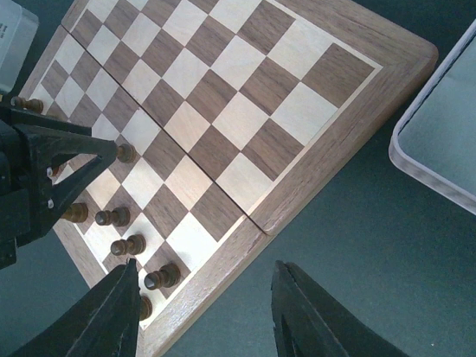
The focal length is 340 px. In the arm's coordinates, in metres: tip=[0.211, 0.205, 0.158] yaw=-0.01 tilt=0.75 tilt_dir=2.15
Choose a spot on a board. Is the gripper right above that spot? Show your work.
Board: at (246, 79)
Spot straight below the gripper: (306, 242)
Gap right in the picture: about -0.030 m
Gap up in the picture: about 0.111 m
Picture right, in the arm's axes = (cos(yaw), sin(yaw)) = (cos(-0.01), sin(-0.01)) = (1.000, -0.010)
Picture up, in the arm's axes = (-sin(yaw), cos(yaw)) = (0.010, 1.000)
Move = gap right * picture right + gap up * picture up = -0.030 * (1.000, -0.010) + 0.111 * (0.010, 1.000) = (-0.029, 0.111) m
New position = tip + move = (0.211, 0.205) + (-0.029, 0.111) = (0.182, 0.316) m
Distance to move = sqrt((-0.029)^2 + 0.111^2) = 0.115 m
Lined up (within 0.02 m)? 0.115 >= 0.02, so no
